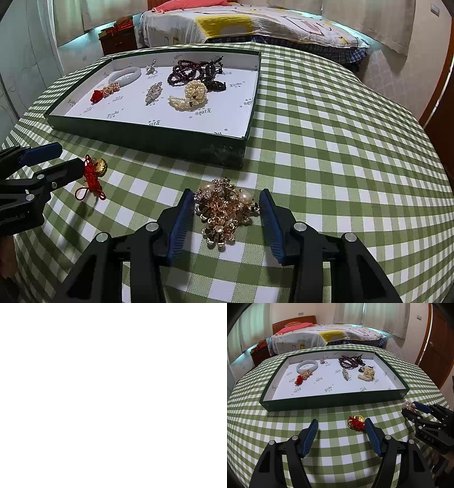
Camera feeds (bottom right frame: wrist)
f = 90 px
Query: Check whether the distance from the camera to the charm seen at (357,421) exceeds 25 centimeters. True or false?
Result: false
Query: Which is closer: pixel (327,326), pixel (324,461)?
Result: pixel (324,461)
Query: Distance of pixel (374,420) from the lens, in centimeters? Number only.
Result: 14.7
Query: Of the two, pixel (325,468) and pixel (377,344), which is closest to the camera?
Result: pixel (325,468)
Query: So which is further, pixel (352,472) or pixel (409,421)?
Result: pixel (409,421)
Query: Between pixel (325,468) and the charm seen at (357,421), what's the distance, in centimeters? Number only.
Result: 8.8
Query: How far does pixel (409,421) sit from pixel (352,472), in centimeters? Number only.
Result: 15.4
